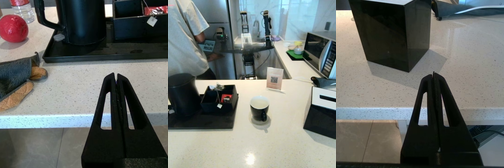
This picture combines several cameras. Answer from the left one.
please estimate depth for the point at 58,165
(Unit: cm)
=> around 109.1 centimeters
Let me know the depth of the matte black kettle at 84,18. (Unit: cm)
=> around 40.7 centimeters
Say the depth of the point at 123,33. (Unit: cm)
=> around 44.9 centimeters
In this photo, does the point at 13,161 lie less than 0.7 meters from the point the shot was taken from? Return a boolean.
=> false
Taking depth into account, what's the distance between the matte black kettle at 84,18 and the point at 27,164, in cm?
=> around 107.7 centimeters
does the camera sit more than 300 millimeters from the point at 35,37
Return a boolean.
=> true
